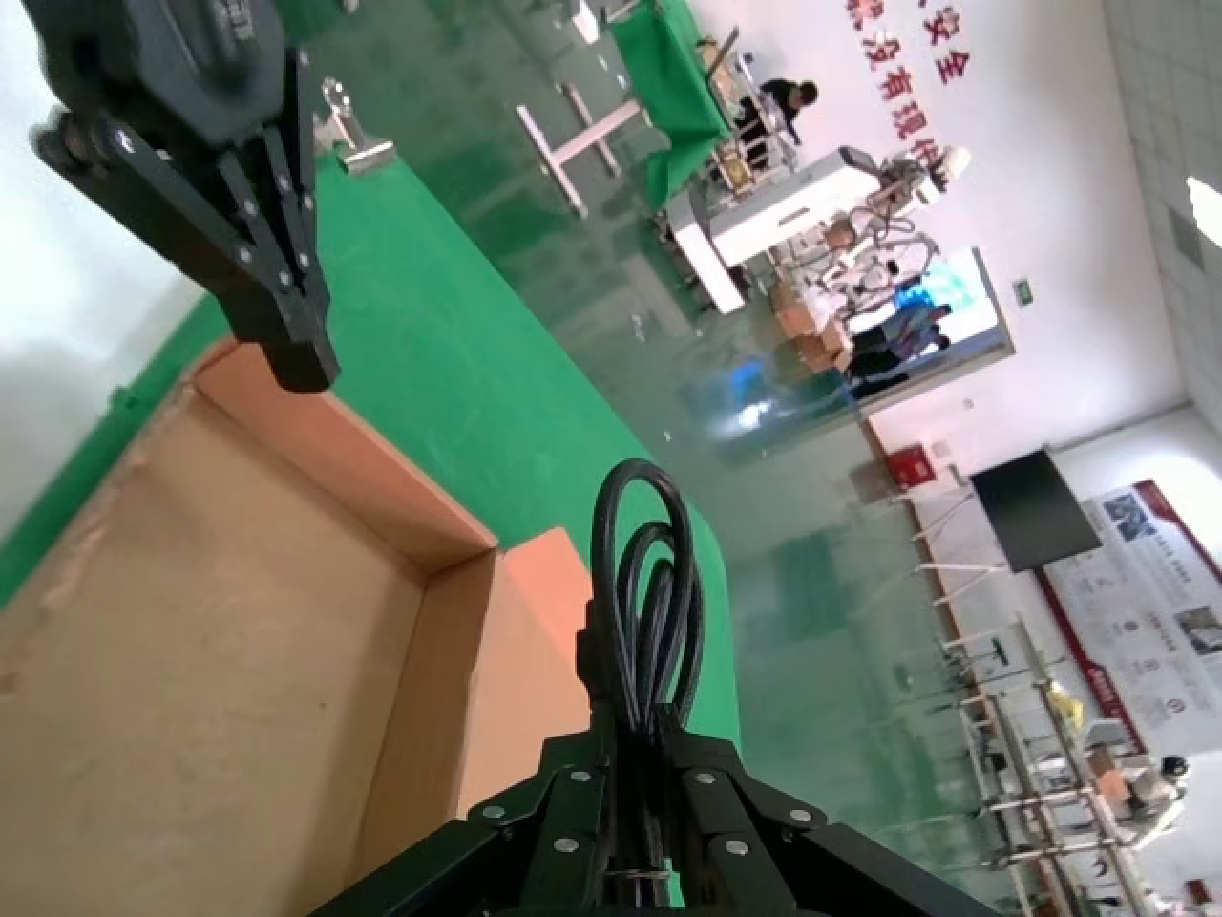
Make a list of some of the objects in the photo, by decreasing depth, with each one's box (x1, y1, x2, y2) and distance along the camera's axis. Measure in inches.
red box: [886, 445, 936, 491], 259.2 in
brown cardboard box: [794, 334, 852, 373], 246.1 in
brown cardboard box: [769, 281, 817, 340], 240.0 in
black monitor: [972, 451, 1102, 573], 215.2 in
white poster board: [1039, 481, 1222, 755], 189.2 in
brown cardboard box: [1086, 747, 1130, 806], 160.2 in
brown cardboard box: [0, 346, 590, 917], 13.6 in

